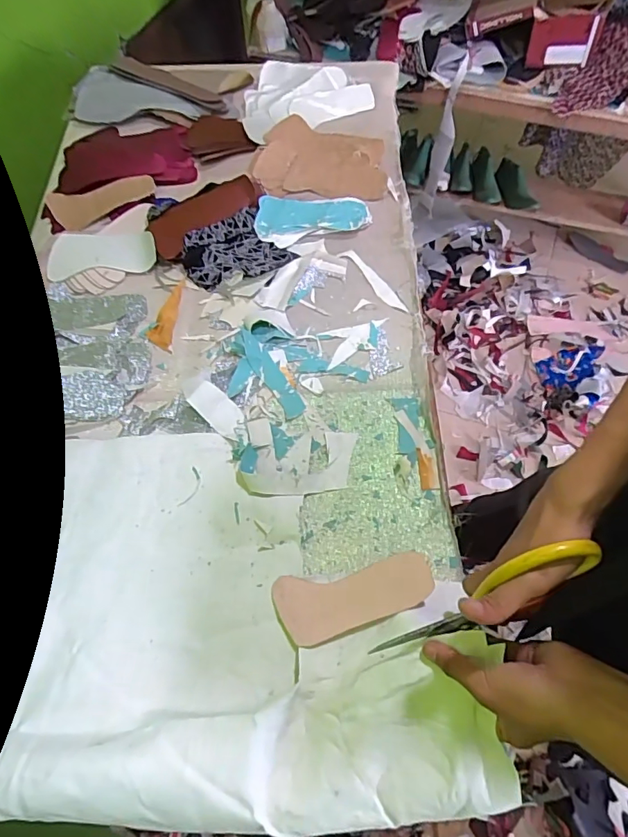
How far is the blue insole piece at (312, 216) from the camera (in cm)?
77.4
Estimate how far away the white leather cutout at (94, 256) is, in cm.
73.0
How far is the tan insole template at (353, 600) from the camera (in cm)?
50.0
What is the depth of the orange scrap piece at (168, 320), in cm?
70.0
